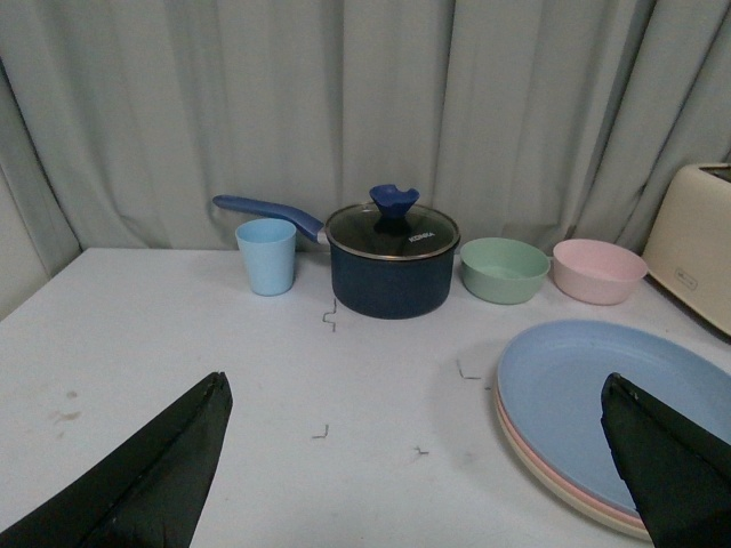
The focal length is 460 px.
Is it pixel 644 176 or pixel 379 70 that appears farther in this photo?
pixel 644 176

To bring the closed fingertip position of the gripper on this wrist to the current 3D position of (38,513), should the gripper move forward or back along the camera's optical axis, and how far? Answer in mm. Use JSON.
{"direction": "back", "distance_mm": 39}

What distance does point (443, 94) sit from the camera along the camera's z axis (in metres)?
0.553

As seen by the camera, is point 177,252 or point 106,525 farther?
point 177,252

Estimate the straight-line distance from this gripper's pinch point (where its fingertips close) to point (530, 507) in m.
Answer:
0.310

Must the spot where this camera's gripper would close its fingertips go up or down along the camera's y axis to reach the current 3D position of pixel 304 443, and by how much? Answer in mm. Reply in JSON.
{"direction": "down", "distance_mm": 122}

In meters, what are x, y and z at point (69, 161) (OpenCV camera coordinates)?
(-0.398, -0.160, 0.607)

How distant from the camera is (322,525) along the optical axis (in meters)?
0.334

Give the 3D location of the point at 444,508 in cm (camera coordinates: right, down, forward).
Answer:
(6.1, 17.4, 34.5)

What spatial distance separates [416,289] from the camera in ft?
1.772

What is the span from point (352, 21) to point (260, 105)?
0.147m

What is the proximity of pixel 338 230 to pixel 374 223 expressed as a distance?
1.82 inches

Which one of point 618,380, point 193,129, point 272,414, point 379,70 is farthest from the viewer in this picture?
point 193,129

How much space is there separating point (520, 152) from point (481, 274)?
0.173 m

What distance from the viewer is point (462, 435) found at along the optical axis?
0.406 metres

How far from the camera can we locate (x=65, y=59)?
533 mm

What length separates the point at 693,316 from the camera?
23.17 inches

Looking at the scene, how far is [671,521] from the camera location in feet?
0.264

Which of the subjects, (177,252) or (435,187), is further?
(177,252)

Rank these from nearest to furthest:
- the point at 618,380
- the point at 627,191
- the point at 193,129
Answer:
1. the point at 618,380
2. the point at 193,129
3. the point at 627,191

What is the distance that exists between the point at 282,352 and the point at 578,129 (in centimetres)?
46.3

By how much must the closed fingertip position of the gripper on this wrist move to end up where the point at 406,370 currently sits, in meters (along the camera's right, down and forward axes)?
(0.034, 0.073, 0.381)

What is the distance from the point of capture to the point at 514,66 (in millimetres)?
529

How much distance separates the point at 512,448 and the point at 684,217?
1.357ft

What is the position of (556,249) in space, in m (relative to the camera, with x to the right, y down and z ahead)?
(0.272, -0.045, 0.646)

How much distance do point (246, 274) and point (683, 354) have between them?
0.538 meters

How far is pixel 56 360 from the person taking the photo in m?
0.495
